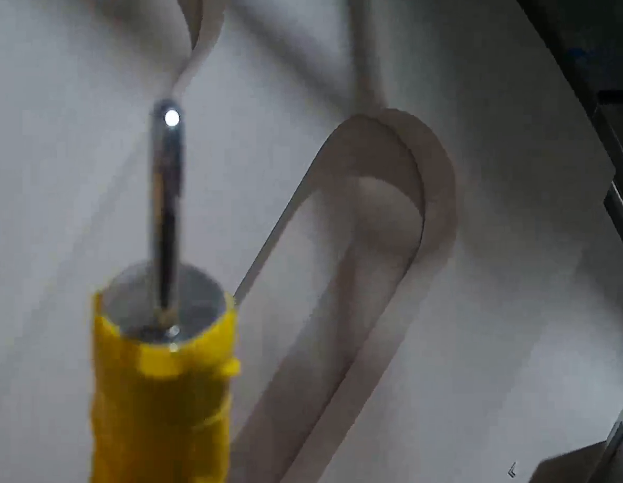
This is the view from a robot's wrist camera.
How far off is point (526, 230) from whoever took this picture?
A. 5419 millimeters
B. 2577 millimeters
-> B
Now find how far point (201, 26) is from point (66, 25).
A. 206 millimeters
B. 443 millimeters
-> B
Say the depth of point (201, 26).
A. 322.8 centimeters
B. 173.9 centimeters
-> B
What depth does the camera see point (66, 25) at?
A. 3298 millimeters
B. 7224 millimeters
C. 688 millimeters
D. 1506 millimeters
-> D
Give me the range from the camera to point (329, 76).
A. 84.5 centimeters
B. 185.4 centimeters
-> B
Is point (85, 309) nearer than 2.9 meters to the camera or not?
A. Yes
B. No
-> A
